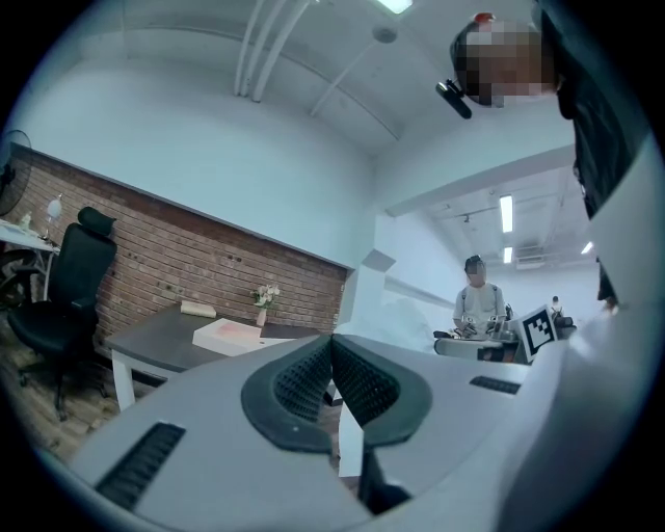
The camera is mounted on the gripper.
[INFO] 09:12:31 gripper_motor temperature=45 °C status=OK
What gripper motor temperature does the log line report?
45 °C
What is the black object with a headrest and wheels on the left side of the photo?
It is an office chair.
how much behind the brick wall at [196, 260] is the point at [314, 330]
About 1.3 feet
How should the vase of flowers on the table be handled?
Gently, gripping the vase and keeping it upright.
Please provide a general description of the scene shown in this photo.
The photo is a wide-angle view of a bright indoor workspace with pale walls, exposed pipes on the ceiling and a section of brickwork. Furniture stands along the left side, and a gripper extends into the view from below. Several people are present on the right side, one of them very close to the camera.
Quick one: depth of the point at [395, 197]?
About 5.1 feet
